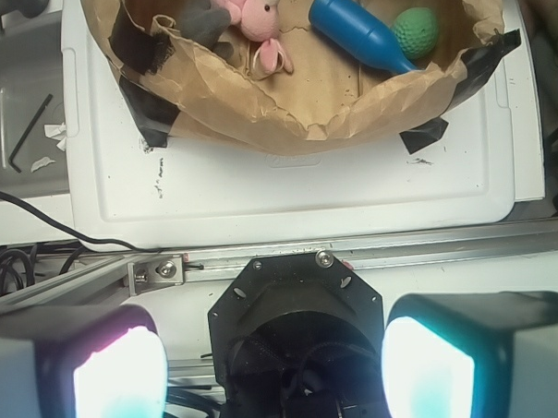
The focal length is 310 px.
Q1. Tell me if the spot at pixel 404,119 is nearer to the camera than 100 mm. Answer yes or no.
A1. no

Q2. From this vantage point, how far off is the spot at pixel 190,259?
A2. 308 mm

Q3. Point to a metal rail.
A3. 370,255

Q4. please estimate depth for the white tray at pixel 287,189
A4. 305 mm

